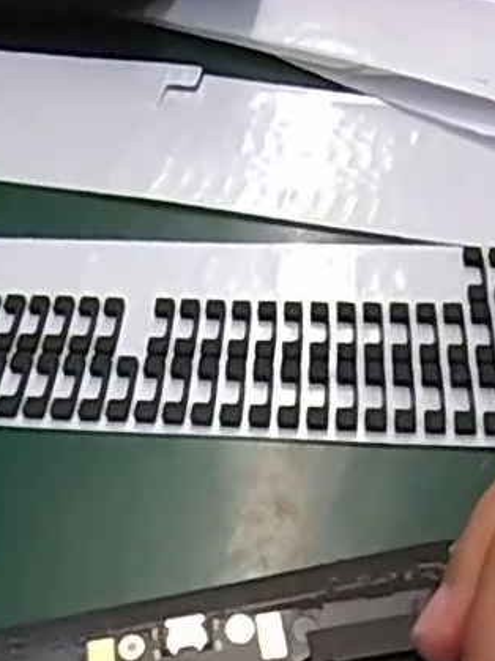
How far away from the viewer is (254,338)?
0.799ft

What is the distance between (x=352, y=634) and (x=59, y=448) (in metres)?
0.086

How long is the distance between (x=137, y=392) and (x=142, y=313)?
0.091 ft

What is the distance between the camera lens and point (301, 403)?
22.9 centimetres

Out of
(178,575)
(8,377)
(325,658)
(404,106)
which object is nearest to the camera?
(325,658)

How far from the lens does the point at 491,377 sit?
23.1 centimetres

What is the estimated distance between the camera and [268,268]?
0.261 meters

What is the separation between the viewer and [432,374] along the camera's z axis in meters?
0.233

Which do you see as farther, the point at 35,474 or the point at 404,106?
the point at 404,106

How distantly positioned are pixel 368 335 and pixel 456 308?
0.025m

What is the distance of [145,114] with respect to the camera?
0.324 metres

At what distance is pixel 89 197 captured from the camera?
0.287 m

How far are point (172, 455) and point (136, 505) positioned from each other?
15 millimetres

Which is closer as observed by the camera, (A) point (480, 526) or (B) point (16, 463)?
(A) point (480, 526)

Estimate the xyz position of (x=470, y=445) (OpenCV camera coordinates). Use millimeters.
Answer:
(52, 27, 220)

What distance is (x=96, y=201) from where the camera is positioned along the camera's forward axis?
286mm

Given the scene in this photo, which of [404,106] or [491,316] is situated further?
[404,106]

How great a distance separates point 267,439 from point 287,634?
5.8cm

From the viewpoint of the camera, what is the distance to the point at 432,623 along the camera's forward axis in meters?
0.165

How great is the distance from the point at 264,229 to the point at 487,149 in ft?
0.258

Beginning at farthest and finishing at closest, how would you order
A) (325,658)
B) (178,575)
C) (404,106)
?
(404,106), (178,575), (325,658)

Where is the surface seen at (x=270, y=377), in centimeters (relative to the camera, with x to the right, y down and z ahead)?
(0.6, 1.2, 23.5)

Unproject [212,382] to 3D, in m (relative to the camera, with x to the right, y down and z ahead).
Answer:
(-0.009, 0.013, 0.235)
